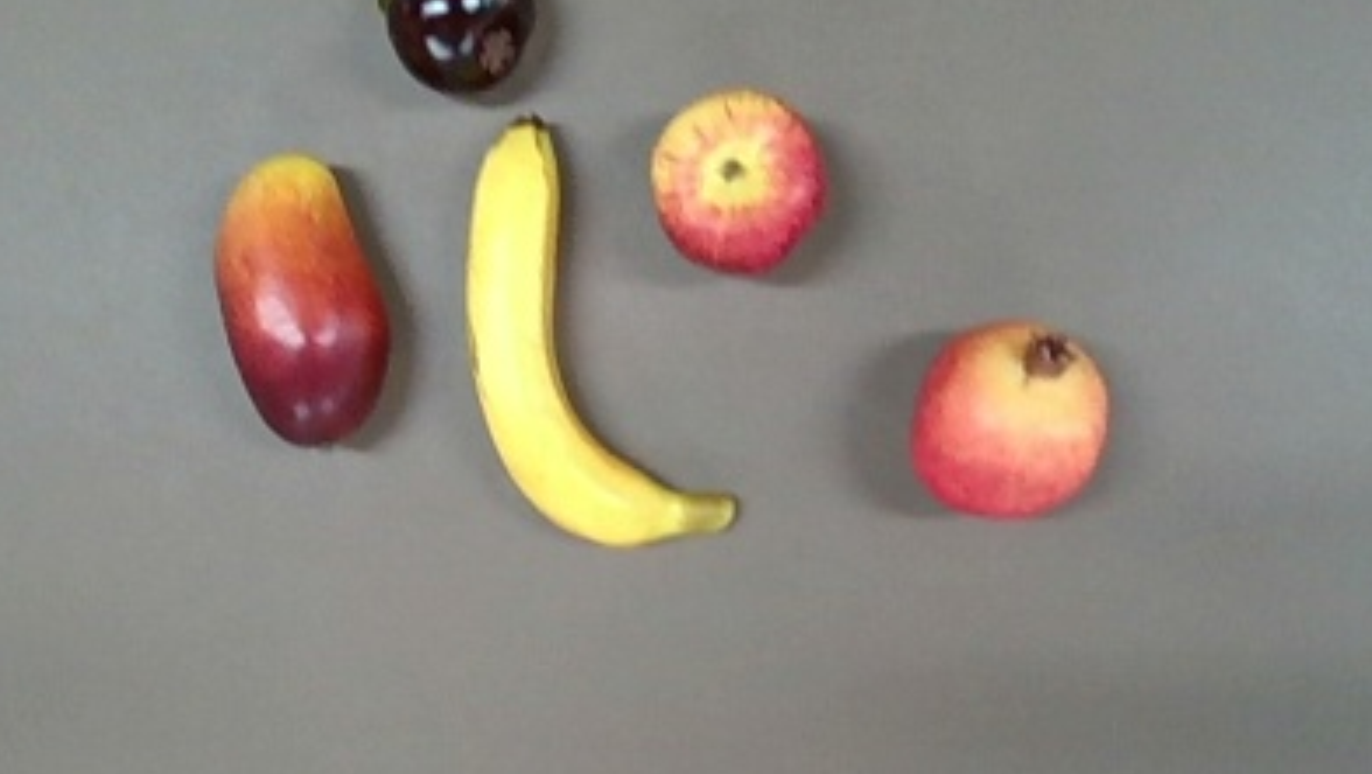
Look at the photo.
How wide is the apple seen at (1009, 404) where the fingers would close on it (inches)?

2.9 inches.

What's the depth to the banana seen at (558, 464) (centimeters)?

57.2 centimeters.

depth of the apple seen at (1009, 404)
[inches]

20.2 inches.

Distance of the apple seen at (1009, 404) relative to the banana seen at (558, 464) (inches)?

7.3 inches.

